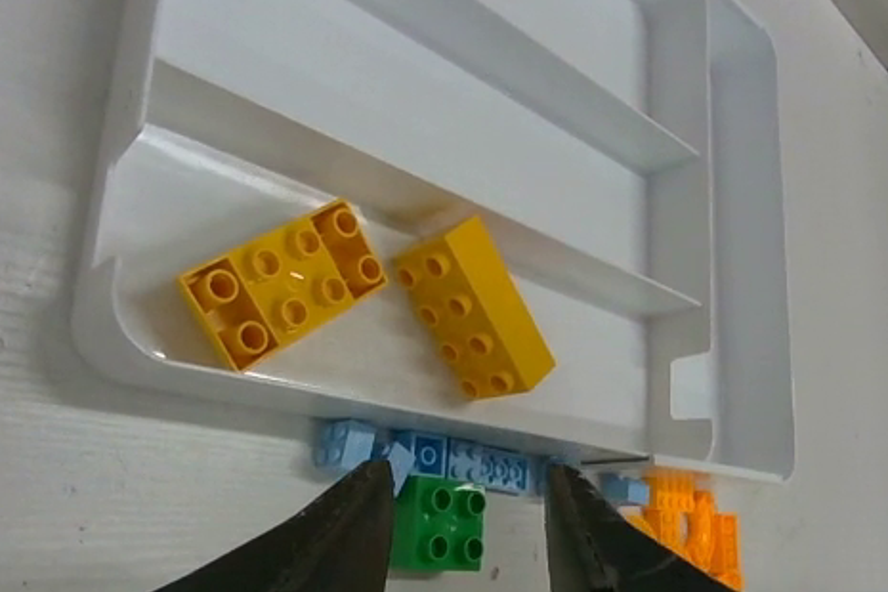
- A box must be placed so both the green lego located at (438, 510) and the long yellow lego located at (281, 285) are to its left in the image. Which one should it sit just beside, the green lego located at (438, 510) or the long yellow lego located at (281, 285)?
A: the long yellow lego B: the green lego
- B: the green lego
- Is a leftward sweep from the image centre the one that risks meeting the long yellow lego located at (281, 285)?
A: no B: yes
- B: yes
